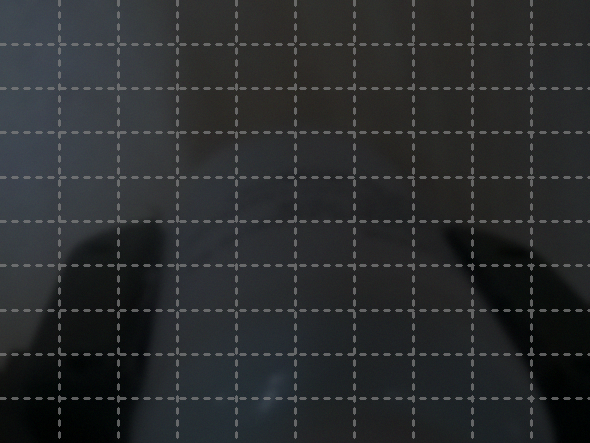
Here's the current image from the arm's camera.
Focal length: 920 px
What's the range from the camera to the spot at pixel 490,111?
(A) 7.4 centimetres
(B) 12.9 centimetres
B
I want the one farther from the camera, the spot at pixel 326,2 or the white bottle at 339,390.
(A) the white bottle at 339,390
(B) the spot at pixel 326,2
B
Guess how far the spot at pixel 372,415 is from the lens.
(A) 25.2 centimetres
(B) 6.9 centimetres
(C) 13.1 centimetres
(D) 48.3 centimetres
B
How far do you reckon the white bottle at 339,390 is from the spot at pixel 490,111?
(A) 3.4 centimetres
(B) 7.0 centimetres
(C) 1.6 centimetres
B
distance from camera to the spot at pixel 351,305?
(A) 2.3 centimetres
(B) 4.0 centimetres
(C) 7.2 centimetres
C
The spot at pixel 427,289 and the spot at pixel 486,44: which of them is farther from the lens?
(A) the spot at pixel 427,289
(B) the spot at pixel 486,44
B
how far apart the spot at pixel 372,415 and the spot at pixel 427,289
1.3 centimetres
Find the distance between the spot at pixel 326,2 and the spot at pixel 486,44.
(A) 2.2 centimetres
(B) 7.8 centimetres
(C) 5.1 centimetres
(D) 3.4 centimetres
A
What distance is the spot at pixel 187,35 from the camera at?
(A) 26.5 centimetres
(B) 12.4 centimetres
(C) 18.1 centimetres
B
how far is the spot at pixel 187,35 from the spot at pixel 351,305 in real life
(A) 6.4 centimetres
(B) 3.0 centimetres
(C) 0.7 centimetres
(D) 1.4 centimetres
A
